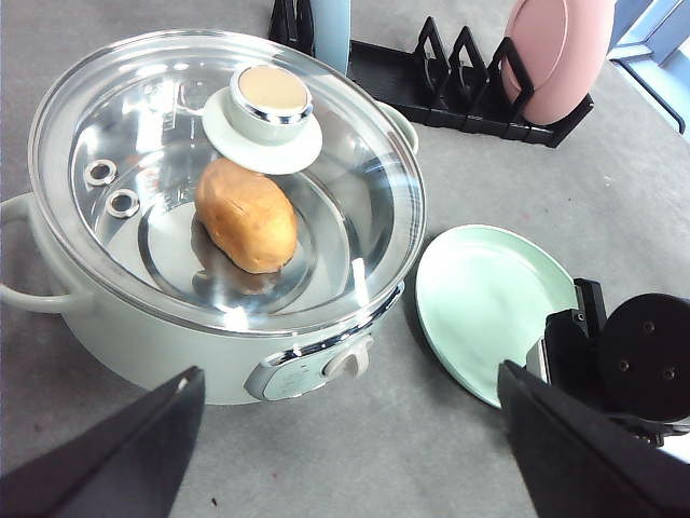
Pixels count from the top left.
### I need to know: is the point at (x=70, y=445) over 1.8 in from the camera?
Yes

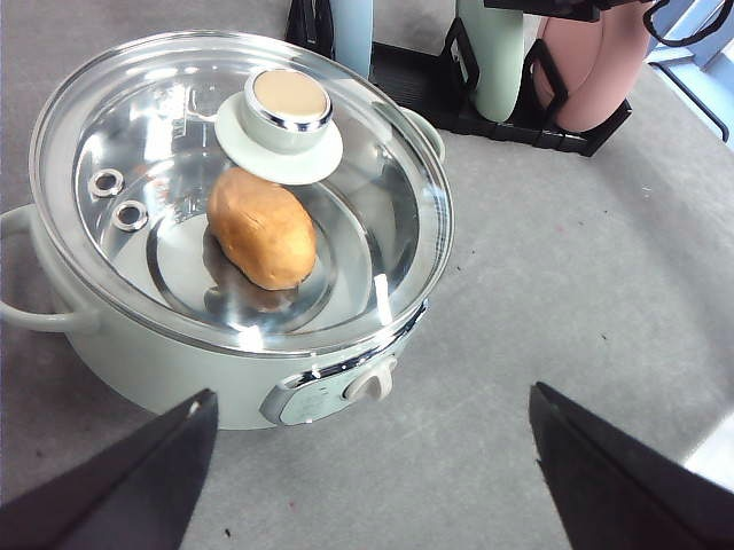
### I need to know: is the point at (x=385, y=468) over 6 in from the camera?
Yes

